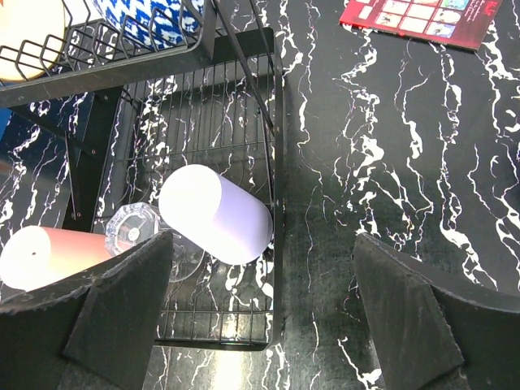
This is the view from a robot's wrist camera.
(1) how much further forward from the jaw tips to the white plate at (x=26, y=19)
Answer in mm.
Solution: 240mm from the fingertips.
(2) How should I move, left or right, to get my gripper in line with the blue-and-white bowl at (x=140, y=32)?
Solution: The answer is left.
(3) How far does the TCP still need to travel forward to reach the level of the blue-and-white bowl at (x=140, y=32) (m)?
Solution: 0.192m along the approach axis.
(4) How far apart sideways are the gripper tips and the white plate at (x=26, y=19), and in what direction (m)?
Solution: 0.220m to the left to line up with the white plate at (x=26, y=19).
